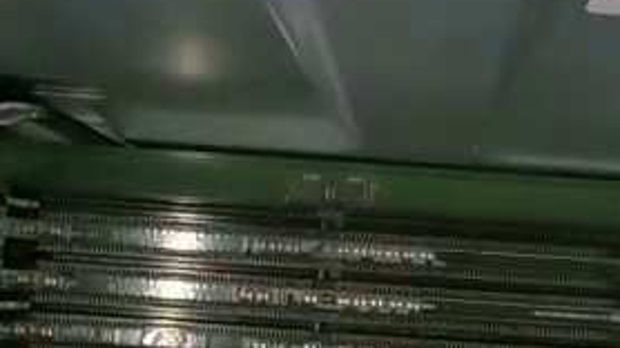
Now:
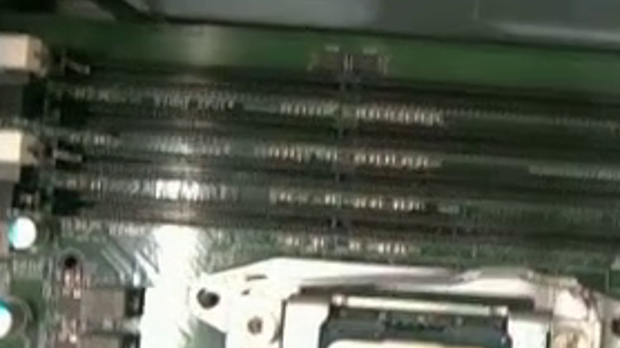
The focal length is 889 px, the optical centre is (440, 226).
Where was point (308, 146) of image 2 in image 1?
[285, 288]
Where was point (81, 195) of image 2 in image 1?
[29, 345]
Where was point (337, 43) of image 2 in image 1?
[318, 171]
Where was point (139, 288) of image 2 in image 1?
out of view
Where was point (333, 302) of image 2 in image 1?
out of view
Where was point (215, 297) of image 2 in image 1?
out of view
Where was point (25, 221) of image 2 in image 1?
out of view
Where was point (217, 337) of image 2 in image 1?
out of view
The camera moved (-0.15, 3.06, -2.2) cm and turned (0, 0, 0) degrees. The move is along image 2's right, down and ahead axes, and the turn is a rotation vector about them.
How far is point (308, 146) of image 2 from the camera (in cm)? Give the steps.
Match in image 1: (285, 288)
Lens distortion: small
With the camera's turn undone = (285, 288) rotated by (0, 0, 0) degrees = (285, 288)
Disparity in y = 288 − 146 = 142 px
Pixels from centre = 288 − 226 = 62 px
Depth = (focal length × move down − pixels from centre × move ahead) / disparity = (889 × 3.06 − 62 × (-2.2)) / 142 = (2720.34 − (-136.4)) / 142 = 2856.74 / 142 = 20.1 cm
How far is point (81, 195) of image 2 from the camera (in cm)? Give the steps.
Match in image 1: (29, 345)
Lens distortion: small
With the camera's turn undone = (29, 345) rotated by (0, 0, 0) degrees = (29, 345)
Disparity in y = 345 − 195 = 150 px
Pixels from centre = 345 − 226 = 119 px
Depth = (focal length × move down − pixels from centre × move ahead) / disparity = (889 × 3.06 − 119 × (-2.2)) / 150 = (2720.34 − (-261.8)) / 150 = 2982.14 / 150 = 19.9 cm
